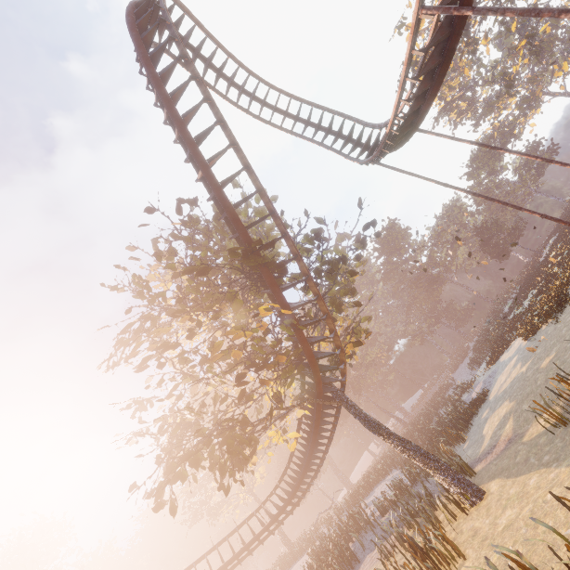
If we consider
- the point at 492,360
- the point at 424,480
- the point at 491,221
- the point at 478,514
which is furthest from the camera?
the point at 491,221

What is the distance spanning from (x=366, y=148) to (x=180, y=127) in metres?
12.4

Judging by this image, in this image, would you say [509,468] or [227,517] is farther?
[227,517]

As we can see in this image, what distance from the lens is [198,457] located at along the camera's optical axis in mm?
11107

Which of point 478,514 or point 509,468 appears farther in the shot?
point 509,468

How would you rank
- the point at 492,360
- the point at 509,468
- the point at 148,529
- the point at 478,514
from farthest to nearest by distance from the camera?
the point at 148,529 → the point at 492,360 → the point at 509,468 → the point at 478,514

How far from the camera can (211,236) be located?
17039 mm

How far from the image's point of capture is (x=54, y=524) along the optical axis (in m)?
66.1

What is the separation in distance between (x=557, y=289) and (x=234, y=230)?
73.9 ft

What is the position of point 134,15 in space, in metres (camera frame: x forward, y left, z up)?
(11.29, 5.88, 10.48)

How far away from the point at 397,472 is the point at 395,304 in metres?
49.3

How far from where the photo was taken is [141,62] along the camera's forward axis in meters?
10.5

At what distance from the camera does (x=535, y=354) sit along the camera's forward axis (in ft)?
58.0

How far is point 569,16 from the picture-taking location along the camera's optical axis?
6.04 m

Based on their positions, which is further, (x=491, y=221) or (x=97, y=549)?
(x=97, y=549)

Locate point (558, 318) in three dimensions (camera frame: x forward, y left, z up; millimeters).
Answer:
(17571, -15905, -1965)

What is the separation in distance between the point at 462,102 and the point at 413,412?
6763 centimetres

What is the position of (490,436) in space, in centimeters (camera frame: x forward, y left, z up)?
(1596, -1082, -800)

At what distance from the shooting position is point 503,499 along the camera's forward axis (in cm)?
997

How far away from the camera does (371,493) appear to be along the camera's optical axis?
1222 inches

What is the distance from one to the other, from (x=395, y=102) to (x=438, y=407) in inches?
1702

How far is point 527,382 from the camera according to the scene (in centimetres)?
1590

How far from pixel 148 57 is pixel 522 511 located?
61.8ft
